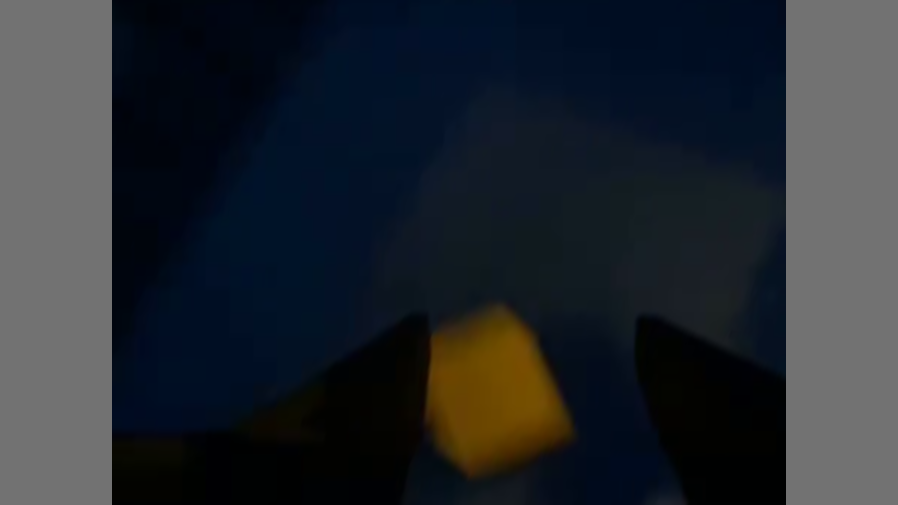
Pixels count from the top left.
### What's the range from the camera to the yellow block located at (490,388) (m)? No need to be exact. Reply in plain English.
Looks like 0.12 meters.

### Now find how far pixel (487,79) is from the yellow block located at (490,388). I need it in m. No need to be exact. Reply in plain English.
It's about 0.11 meters.

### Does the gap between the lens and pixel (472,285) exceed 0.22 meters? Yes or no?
no

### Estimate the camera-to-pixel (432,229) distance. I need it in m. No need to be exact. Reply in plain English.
About 0.16 meters from the camera.

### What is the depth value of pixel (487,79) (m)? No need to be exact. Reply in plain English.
Approximately 0.17 meters.

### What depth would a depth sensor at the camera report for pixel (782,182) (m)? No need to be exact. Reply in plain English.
Around 0.14 meters.

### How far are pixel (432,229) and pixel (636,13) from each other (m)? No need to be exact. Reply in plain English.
0.10 meters or so.

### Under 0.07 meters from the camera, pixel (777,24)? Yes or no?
no

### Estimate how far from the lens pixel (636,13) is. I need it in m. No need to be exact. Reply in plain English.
About 0.16 meters.

